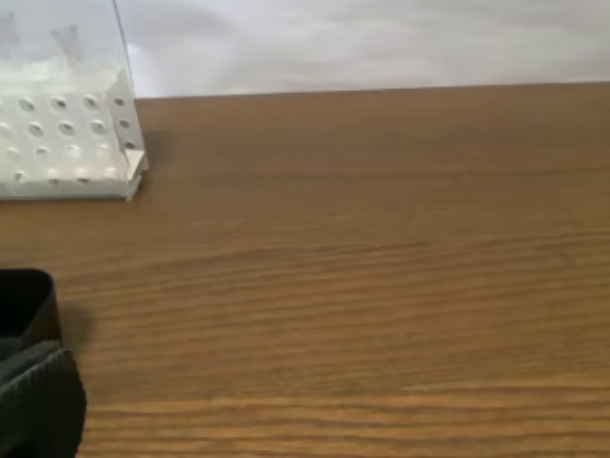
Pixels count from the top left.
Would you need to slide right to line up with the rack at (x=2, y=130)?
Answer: nope
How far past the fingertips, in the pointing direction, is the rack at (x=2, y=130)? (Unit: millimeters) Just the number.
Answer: 298
